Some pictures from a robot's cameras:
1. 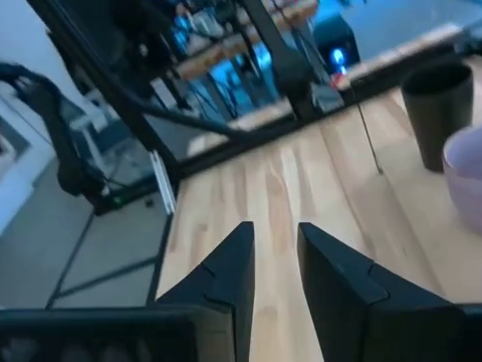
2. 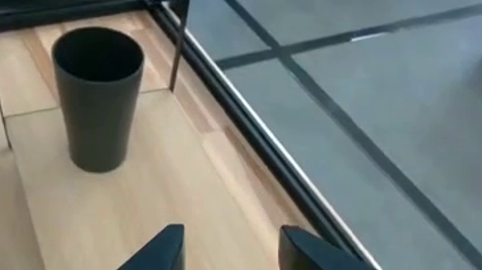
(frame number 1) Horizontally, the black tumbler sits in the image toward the right.
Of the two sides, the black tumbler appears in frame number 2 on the left.
